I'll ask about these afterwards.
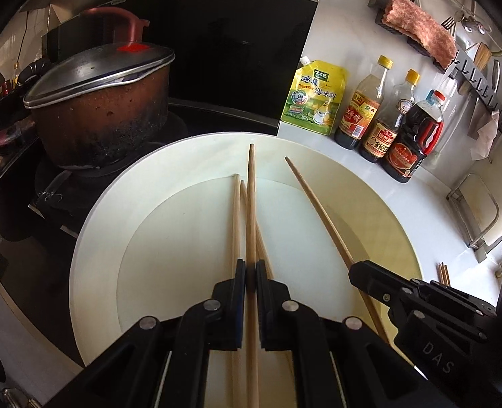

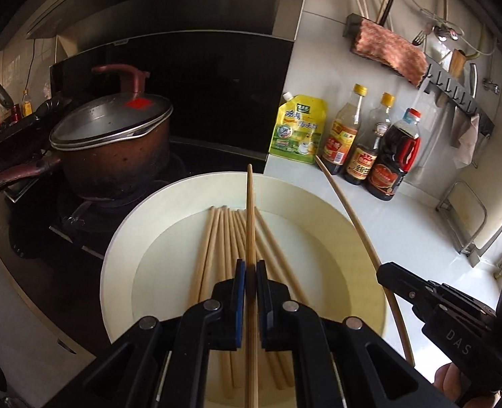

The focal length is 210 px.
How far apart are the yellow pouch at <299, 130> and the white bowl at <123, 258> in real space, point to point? Best guess: 47.6 cm.
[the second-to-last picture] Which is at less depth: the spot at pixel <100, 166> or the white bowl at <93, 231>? The white bowl at <93, 231> is closer.
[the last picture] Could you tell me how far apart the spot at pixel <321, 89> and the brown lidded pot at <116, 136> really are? Around 47.0 cm, point to point.
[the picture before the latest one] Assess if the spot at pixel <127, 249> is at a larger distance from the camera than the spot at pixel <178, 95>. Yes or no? no
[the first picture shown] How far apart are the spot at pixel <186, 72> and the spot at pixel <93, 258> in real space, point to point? Best guess: 42.1 cm.
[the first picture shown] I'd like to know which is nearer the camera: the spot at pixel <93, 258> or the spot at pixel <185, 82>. The spot at pixel <93, 258>.
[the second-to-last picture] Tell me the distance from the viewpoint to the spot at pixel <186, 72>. The depth is 37.0 cm.
